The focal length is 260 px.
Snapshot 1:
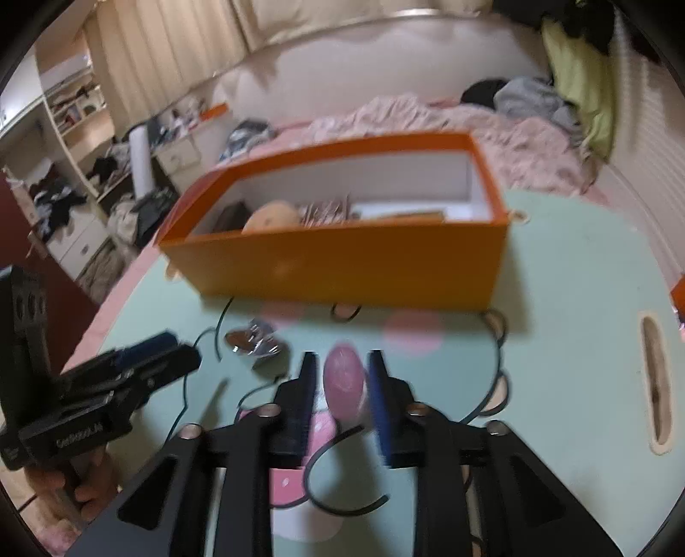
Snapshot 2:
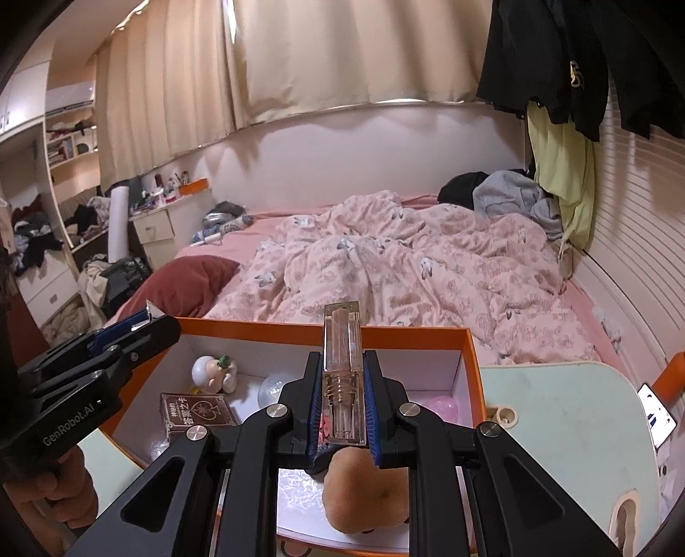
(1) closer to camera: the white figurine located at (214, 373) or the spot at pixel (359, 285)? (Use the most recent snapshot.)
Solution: white figurine located at (214, 373)
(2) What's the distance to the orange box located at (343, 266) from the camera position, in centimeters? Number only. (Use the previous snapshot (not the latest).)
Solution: 14.2
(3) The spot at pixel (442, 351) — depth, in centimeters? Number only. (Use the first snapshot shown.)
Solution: 13.4
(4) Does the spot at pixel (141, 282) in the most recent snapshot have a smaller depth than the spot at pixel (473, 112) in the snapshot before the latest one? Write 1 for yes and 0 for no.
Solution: 0
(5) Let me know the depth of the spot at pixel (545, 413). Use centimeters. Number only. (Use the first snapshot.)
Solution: 9.3
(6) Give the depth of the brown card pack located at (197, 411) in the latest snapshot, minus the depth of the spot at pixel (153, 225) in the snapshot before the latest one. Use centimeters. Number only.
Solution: -129.4
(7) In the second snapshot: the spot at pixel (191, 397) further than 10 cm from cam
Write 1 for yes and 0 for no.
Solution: 1
